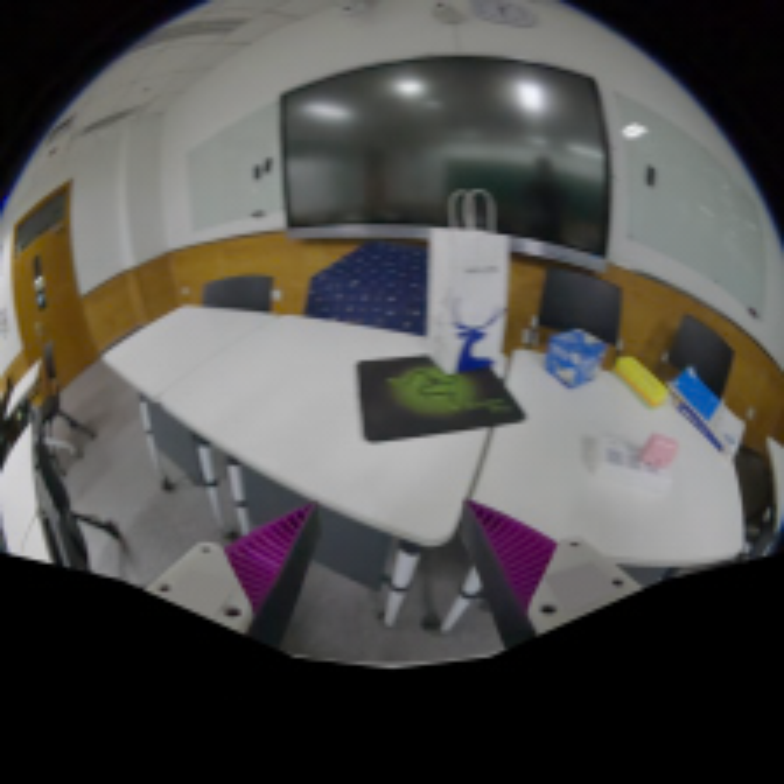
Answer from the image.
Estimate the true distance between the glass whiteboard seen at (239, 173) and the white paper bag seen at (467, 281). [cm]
223.2cm
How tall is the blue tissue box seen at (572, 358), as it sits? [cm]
9.3cm
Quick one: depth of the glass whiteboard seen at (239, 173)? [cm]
163.5cm
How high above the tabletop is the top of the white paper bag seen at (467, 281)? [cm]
28.3cm
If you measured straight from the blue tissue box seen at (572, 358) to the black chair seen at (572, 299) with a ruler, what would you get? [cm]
84.4cm
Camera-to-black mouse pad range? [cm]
57.6cm
